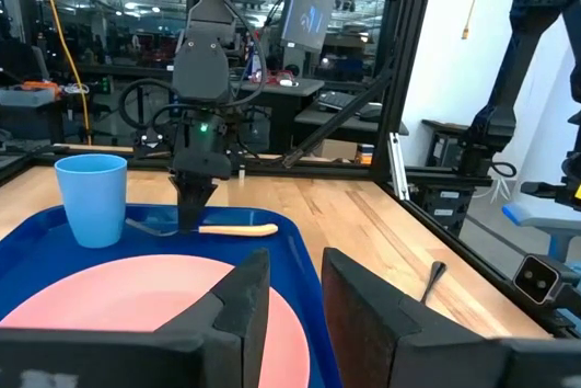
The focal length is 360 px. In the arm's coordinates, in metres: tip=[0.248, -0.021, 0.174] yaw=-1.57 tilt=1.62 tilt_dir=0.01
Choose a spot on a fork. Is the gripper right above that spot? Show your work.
Fork: pixel (225, 229)
Spot straight below the gripper: below the picture
Gap right in the picture ~ -0.050 m
Gap up in the picture ~ 0.366 m
Picture right, in the arm's axes = (cos(yaw), sin(yaw)) = (cos(-1.57), sin(-1.57)) = (0.001, -1.000)
Picture up, in the arm's axes = (-sin(yaw), cos(yaw)) = (1.000, 0.001)
Move = gap right * picture right + gap up * picture up = -0.050 * (0.001, -1.000) + 0.366 * (1.000, 0.001) = (0.366, 0.050) m
New position = tip + move = (0.248, -0.021) + (0.366, 0.050) = (0.614, 0.029) m
Distance to move = sqrt(0.366**2 + 0.050**2) = 0.369 m
Lined up (within 0.02 m)? 0.369 >= 0.02, so no
